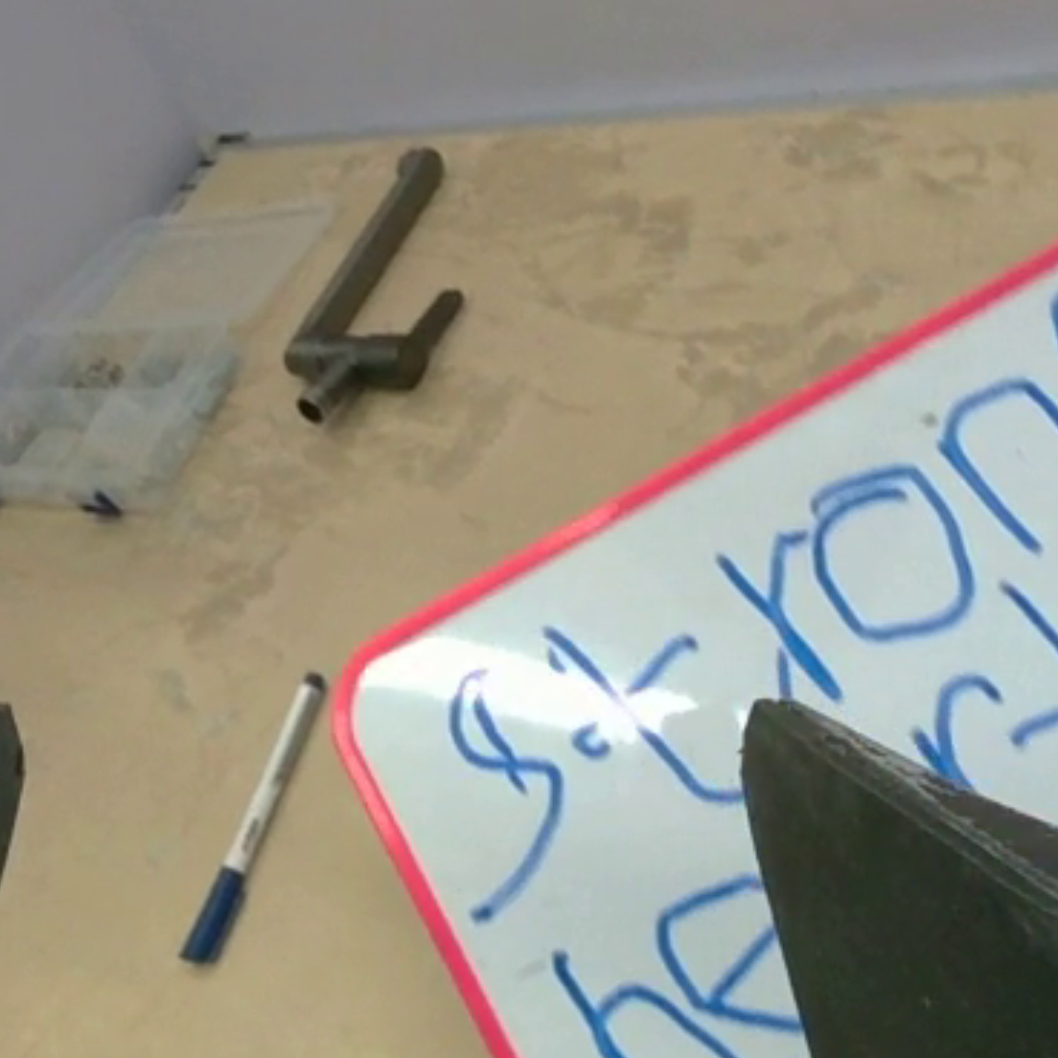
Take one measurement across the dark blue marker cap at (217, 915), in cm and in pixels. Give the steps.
Actual size ≈ 4.1 cm
Edges: (195, 962), (239, 871)
Size in pixels = sqrt((239 - 195)^2 + (962 - 871)^2) = 101 px
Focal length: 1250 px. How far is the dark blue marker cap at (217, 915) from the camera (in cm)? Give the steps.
Distance = focal length * actual size / size in pixels = 1250 * 4.1 / 101 = 50.7 cm
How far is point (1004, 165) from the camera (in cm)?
61.4
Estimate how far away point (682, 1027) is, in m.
0.323
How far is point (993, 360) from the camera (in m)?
0.335
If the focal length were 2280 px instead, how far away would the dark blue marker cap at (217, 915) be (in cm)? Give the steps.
Distance = focal length * actual size / size in pixels = 2280 * 4.1 / 101 = 92.6 cm
